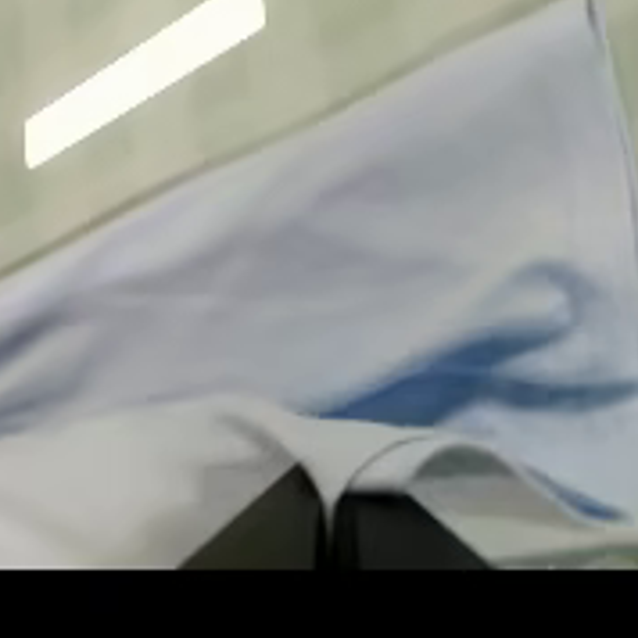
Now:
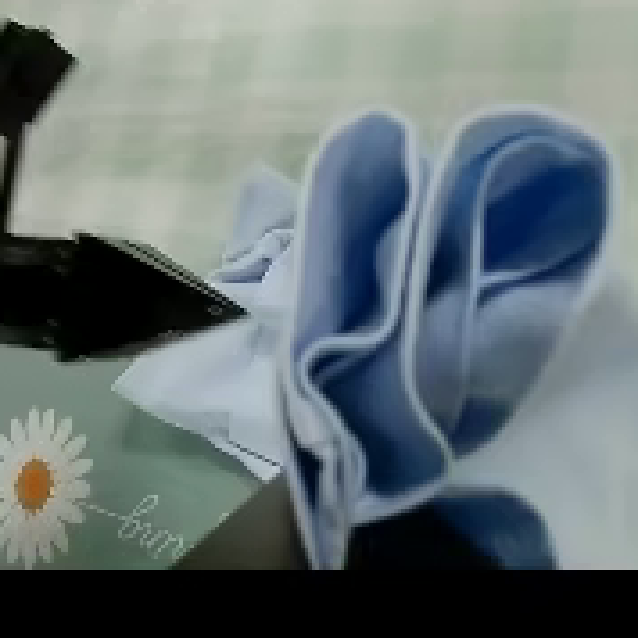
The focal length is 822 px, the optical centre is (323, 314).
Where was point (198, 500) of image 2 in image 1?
out of view
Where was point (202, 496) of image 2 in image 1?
out of view
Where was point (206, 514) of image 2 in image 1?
out of view
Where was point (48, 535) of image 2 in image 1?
out of view
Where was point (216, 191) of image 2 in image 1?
out of view
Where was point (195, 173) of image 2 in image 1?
out of view
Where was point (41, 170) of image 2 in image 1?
out of view
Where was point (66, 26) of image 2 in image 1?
out of view
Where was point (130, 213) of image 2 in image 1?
out of view
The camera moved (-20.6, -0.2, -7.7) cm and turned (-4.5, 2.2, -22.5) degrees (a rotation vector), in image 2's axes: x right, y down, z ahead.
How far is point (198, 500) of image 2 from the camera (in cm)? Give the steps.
Same point in image 1: out of view, so can't triangulate
Depth ≈ 55.2 cm
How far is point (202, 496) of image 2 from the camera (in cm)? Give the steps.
Same point in image 1: out of view, so can't triangulate
Depth ≈ 55.1 cm
